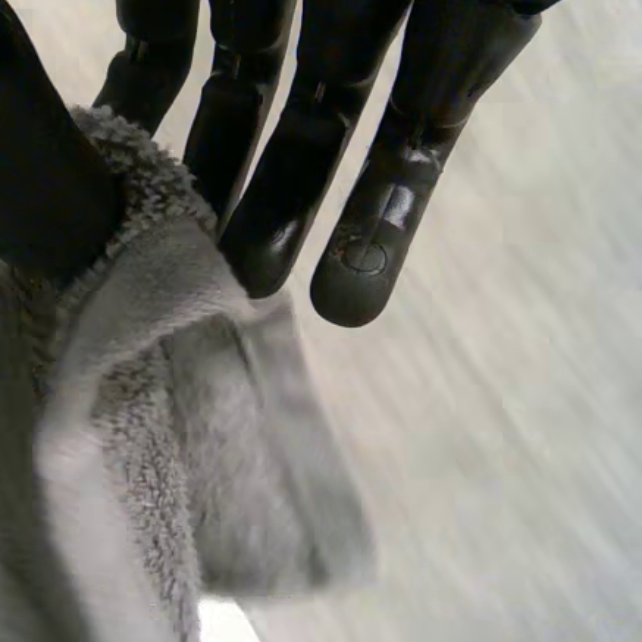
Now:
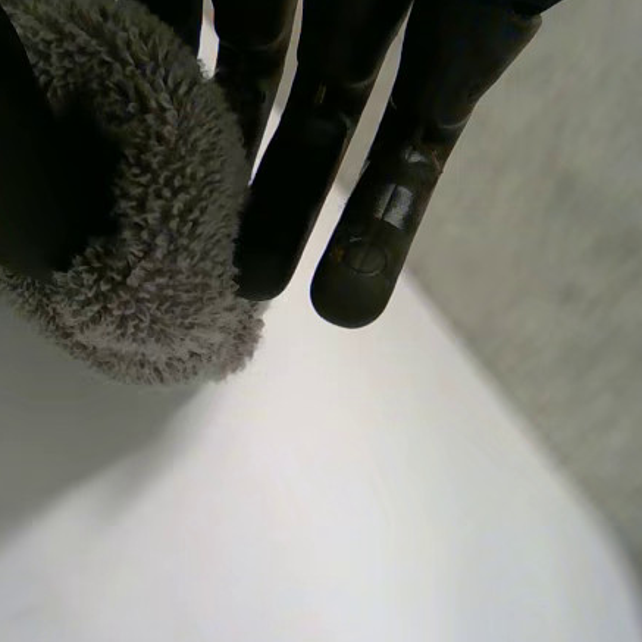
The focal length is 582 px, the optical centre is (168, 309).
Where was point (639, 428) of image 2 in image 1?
[326, 593]
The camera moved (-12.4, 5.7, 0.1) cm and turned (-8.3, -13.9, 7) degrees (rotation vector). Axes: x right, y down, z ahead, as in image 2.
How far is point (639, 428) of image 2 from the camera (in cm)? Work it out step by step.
Same point in image 1: (326, 593)
Lens distortion: too large to triangulate
Depth by eye: about 53.3 cm
